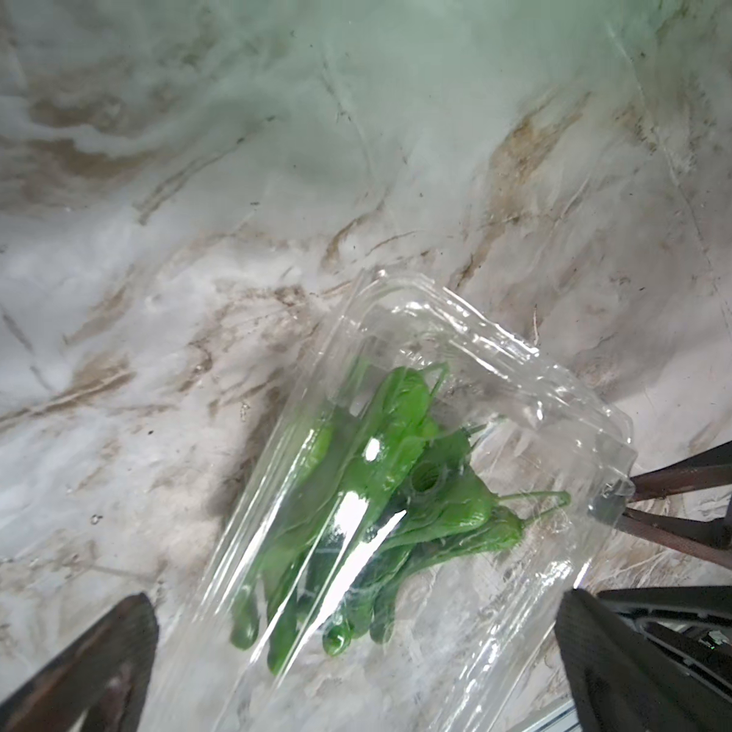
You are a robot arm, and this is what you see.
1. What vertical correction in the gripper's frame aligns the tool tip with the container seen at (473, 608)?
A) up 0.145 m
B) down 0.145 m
B)
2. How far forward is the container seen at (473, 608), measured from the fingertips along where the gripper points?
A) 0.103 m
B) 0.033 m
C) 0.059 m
A)
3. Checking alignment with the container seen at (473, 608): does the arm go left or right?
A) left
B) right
B)
